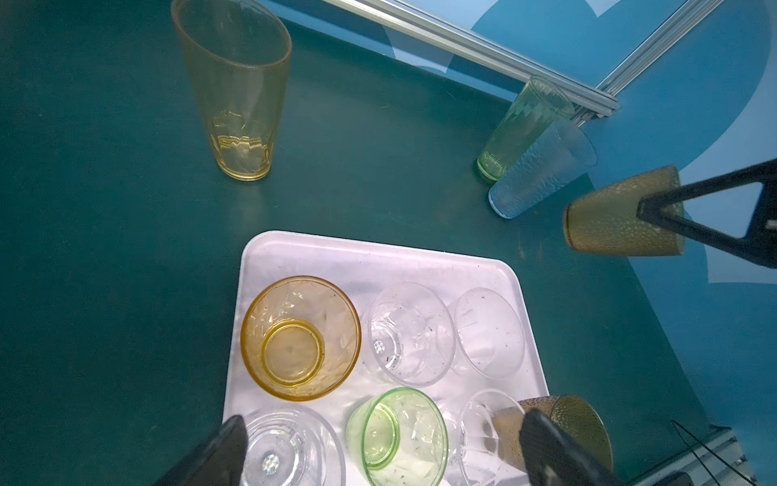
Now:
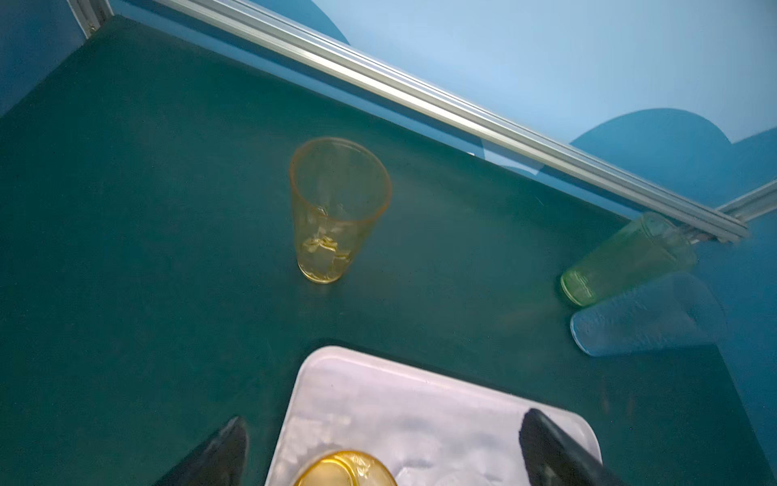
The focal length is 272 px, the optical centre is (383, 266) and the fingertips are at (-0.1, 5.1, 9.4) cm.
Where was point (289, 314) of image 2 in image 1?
[220, 212]
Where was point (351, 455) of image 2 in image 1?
[308, 319]
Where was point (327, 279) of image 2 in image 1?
[253, 175]
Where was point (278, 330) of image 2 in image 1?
[212, 227]
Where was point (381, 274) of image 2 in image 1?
[308, 169]
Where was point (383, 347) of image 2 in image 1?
[322, 230]
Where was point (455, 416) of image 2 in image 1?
[400, 277]
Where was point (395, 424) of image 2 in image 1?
[346, 290]
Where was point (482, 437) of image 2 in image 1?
[425, 290]
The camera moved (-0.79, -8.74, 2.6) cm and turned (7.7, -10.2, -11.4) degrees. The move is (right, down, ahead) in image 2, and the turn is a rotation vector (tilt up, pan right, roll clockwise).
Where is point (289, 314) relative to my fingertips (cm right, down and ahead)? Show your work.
Match in image 1: (220, 212)
Lens distortion: small, but non-square pixels can throw off triangulation
Estimated depth ≈ 28.8 cm
Right of the camera ≈ -10.0 cm
Down from the camera ≈ 4.7 cm
Offset = (right, down, depth) − fingertips = (-10.0, 4.7, 28.8) − (-0.1, 5.1, 9.4) = (-9.9, -0.4, 19.4) cm
Between the fingers? no
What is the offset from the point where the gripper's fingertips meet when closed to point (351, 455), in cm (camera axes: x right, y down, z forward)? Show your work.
Match in image 1: (308, 319)
Lens distortion: small, but non-square pixels can throw off triangulation
Estimated depth ≈ 25.2 cm
Right of the camera ≈ -3.0 cm
Down from the camera ≈ 16.2 cm
Offset = (right, down, depth) − fingertips = (-3.0, 16.2, 25.2) − (-0.1, 5.1, 9.4) = (-2.9, 11.1, 15.8) cm
Between the fingers? no
